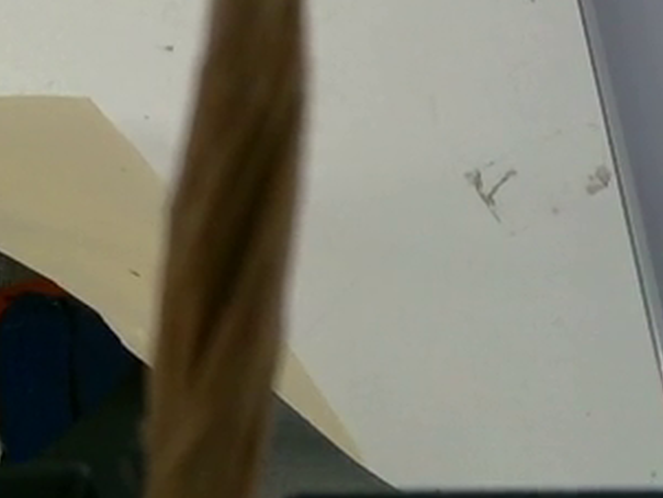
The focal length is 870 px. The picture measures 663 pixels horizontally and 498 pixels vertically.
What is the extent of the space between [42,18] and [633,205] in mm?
377

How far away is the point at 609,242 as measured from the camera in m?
0.551

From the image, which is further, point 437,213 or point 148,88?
point 437,213

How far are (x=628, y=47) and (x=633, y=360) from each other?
0.237m

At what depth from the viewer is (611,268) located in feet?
1.791

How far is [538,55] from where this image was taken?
57.6 cm

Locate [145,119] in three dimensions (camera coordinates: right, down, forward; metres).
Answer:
(-0.098, -0.069, 0.447)

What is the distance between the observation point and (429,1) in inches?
21.74

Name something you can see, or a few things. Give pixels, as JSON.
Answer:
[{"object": "handle", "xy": [231, 178]}]

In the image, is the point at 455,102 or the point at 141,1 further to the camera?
the point at 455,102

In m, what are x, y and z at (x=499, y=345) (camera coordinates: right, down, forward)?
(0.090, 0.053, 0.496)

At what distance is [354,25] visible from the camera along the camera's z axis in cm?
52.2

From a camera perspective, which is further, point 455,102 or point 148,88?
point 455,102

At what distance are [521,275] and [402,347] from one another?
3.65 inches

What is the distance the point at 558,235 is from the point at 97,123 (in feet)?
0.916

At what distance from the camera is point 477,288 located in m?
0.501

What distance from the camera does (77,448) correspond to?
8.5 cm

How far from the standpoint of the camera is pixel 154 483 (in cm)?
7.7
